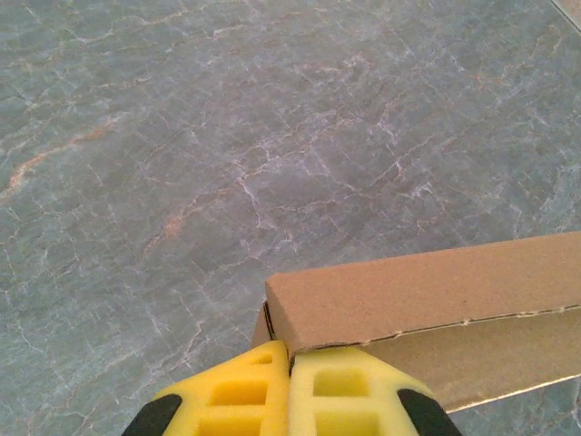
Seen from the camera, pixel (x=216, y=344) lies at a depth of 22.5 centimeters.
The camera's distance to pixel (x=106, y=28) comes out to 32.4 centimeters.
From the look of it, pixel (x=184, y=124) is 29.4 centimeters from the camera.
Relative to the camera, pixel (x=464, y=60) sits at a depth of 40.0 centimeters.
Between pixel (x=189, y=252) and pixel (x=389, y=127), the one that comes first in depth is pixel (x=189, y=252).
